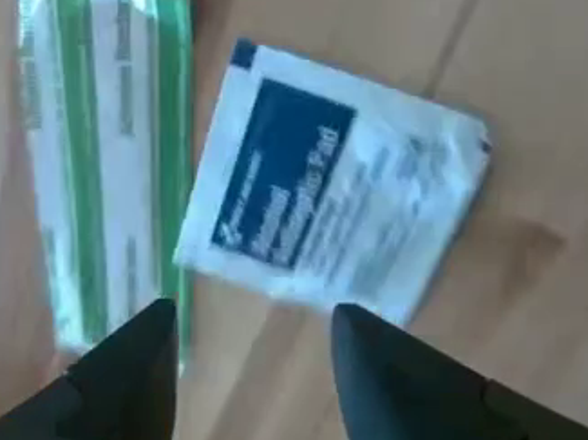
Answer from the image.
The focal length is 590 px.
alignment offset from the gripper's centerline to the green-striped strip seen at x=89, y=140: Left: 3.6 cm, up: 3.1 cm.
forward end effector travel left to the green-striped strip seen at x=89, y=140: 2.7 cm.
